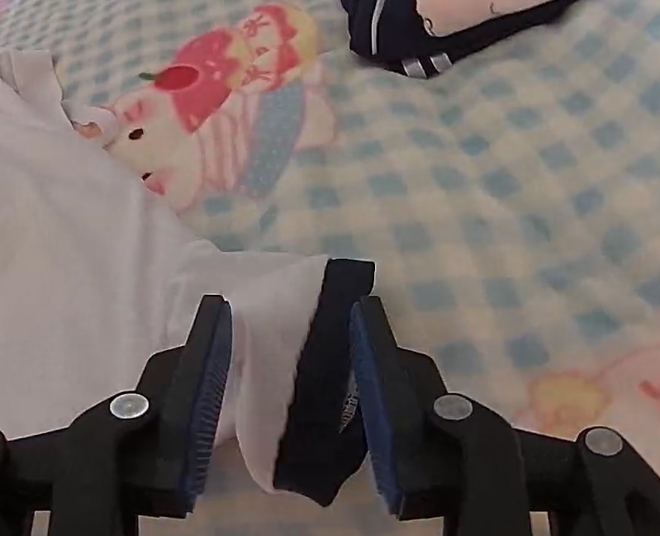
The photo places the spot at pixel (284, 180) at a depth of 24.3 centimeters.
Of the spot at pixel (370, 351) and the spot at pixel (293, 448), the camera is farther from the spot at pixel (293, 448).
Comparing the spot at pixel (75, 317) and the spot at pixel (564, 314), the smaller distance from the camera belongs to the spot at pixel (564, 314).
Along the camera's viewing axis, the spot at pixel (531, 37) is 25.8 centimeters out.
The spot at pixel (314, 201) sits 23.0 centimeters from the camera.
